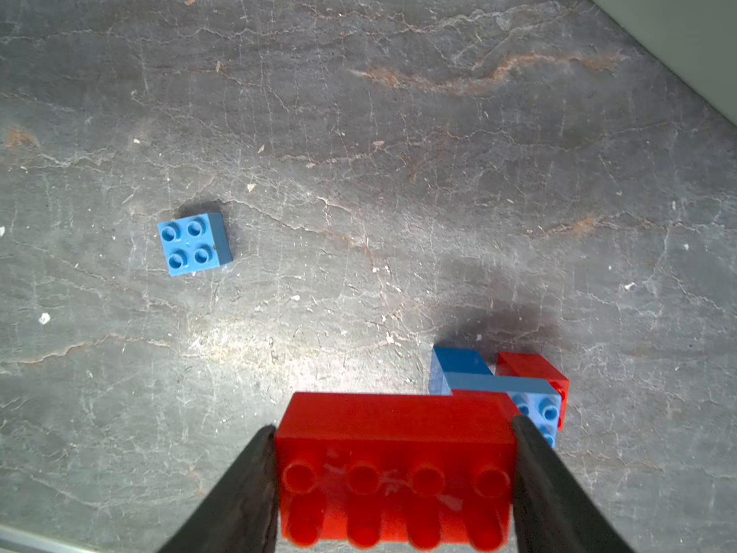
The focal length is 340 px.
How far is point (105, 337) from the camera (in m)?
0.234
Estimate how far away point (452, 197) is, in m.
0.231
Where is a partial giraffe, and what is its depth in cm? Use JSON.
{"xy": [488, 381], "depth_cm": 19.7}
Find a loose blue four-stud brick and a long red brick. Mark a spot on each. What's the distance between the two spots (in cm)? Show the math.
Loose blue four-stud brick: pixel (193, 243), depth ≈ 21.0 cm
Long red brick: pixel (394, 465), depth ≈ 8.7 cm
Offset in the image plane ≈ 13.7 cm
Depth offset = 21.0 − 8.7 = 12.3 cm
Total distance = √(offset in the image plane² + depth offset²) = √(13.7² + 12.3²) = 18.4 cm
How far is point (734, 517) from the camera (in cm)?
27.2
